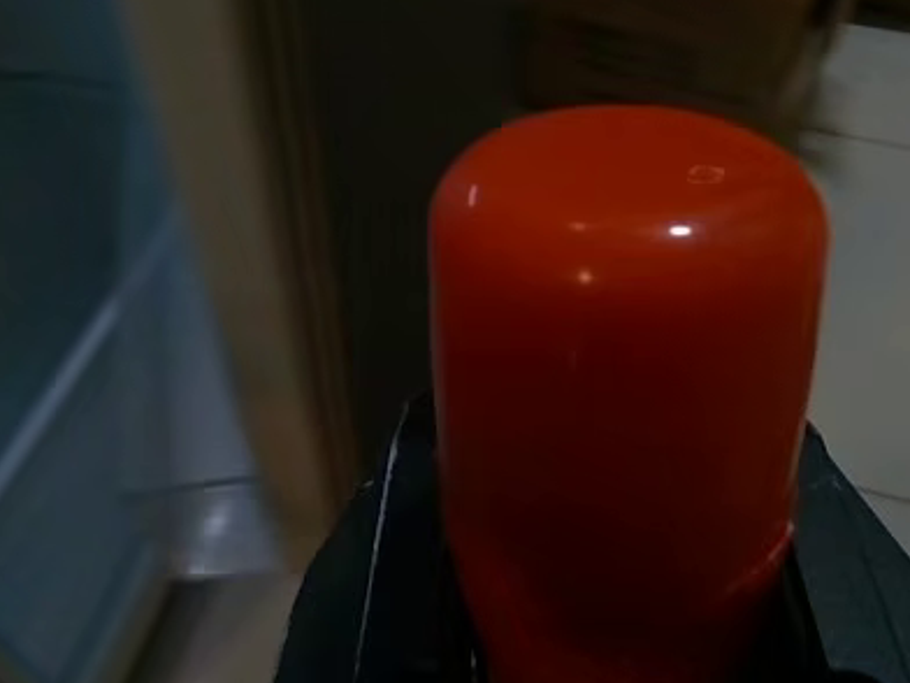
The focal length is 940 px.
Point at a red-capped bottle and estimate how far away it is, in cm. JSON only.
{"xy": [627, 256], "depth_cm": 5.7}
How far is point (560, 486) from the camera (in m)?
0.061
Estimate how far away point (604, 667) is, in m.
0.065
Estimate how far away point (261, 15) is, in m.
0.245
